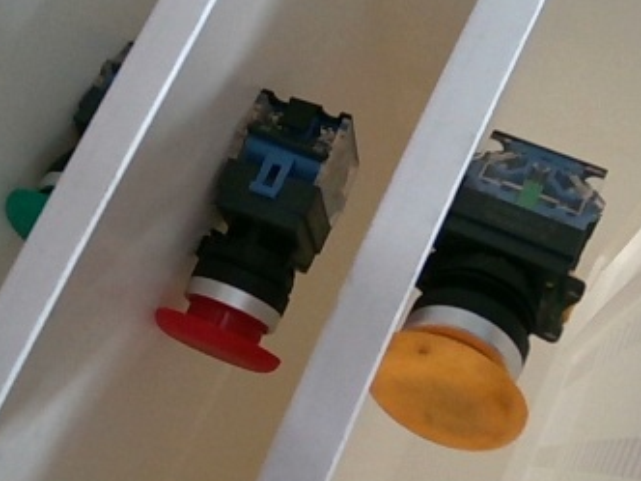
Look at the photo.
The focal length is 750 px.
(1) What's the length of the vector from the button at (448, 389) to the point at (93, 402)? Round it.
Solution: 0.09 meters.
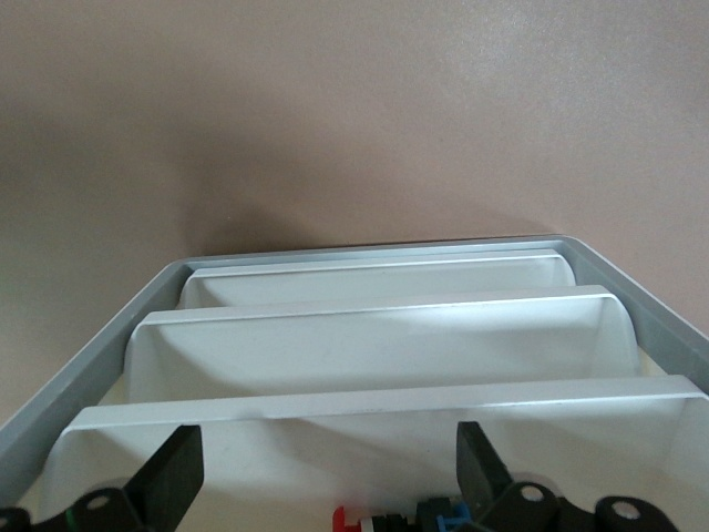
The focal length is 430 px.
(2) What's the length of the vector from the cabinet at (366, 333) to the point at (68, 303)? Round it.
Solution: 0.26 meters.
